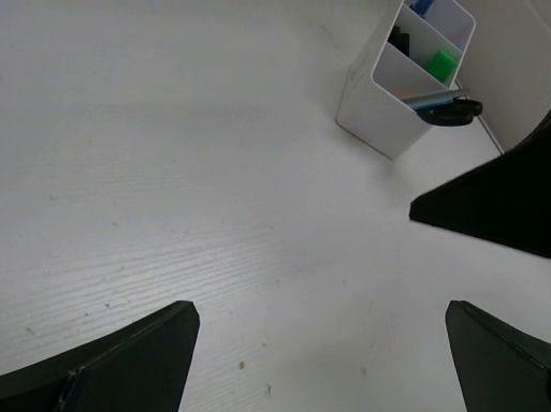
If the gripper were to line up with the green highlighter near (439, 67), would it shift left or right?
right
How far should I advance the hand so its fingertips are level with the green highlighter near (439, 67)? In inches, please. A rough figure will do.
16
